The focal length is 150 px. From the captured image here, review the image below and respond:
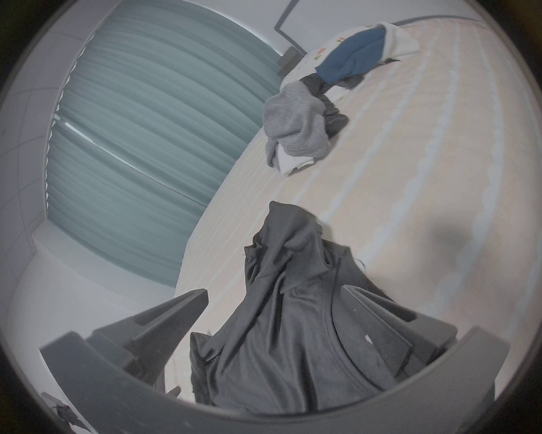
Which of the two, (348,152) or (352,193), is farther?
(348,152)

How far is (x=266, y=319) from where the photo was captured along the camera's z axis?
17.6 cm

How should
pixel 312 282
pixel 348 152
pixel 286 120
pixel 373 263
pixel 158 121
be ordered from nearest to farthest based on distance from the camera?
1. pixel 373 263
2. pixel 312 282
3. pixel 348 152
4. pixel 286 120
5. pixel 158 121

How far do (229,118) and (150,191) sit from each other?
1.10 meters

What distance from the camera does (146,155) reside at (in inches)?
42.33

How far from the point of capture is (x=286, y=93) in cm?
25.6

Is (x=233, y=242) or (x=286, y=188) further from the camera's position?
(x=233, y=242)

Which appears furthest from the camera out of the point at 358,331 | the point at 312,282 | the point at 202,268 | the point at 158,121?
the point at 158,121

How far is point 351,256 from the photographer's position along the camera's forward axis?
5.27 inches

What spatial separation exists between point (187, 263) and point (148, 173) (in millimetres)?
1045

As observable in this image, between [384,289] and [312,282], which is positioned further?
[312,282]

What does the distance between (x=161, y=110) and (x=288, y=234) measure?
157.6 cm

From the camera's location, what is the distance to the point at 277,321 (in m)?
0.16

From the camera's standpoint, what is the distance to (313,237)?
6.80 inches

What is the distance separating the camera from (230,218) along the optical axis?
19.91 inches

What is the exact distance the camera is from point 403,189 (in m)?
0.12

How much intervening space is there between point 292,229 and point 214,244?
40.1 centimetres

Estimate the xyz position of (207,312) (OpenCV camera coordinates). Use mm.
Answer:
(-167, 253, 329)

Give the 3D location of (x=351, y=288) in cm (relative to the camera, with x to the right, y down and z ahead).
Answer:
(5.1, 4.5, 7.9)

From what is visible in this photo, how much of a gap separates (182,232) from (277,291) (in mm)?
1766

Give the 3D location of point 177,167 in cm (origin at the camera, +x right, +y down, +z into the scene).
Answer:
(-90.4, -48.4, 123.7)

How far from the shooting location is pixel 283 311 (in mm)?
161

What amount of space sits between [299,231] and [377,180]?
11.9cm
